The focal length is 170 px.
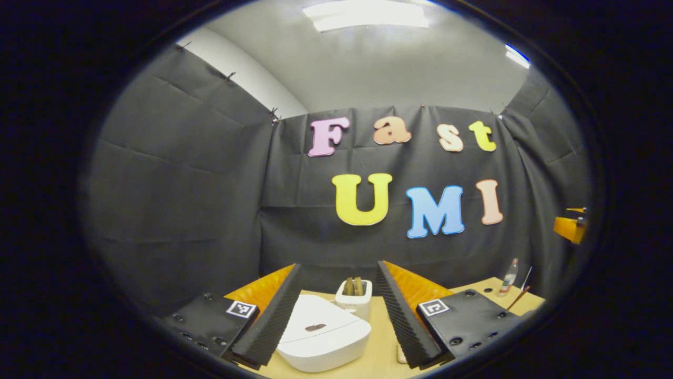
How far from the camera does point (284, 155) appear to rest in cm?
125.4

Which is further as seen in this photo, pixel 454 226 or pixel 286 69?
pixel 286 69

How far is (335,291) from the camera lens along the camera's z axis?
0.858 m

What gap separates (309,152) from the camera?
3.886 ft

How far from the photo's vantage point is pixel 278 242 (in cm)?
103.2

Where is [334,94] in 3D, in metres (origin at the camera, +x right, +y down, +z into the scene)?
(-0.060, -2.074, 2.677)

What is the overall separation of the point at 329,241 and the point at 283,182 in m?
0.570

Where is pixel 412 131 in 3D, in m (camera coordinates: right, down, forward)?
(0.514, -0.472, 1.009)

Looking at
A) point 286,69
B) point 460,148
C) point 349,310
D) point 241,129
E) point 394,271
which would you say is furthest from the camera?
point 286,69

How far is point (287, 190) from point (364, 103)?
268.3 cm

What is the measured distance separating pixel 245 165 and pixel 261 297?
117.5cm

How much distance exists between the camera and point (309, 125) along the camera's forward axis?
127.3cm

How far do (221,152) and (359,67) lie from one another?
8.104ft

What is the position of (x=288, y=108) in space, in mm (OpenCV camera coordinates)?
(-922, -1785, 2716)

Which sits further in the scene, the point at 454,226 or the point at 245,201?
the point at 245,201

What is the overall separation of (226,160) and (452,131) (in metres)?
1.544

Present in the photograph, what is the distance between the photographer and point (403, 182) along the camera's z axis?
931mm

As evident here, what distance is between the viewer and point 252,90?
5.913 ft

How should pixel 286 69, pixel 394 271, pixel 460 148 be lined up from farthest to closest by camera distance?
pixel 286 69 → pixel 460 148 → pixel 394 271

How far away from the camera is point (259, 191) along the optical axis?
1.181 metres

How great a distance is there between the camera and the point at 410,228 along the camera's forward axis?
84.6 centimetres

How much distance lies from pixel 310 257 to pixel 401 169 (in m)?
0.821

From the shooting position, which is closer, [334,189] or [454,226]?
[454,226]
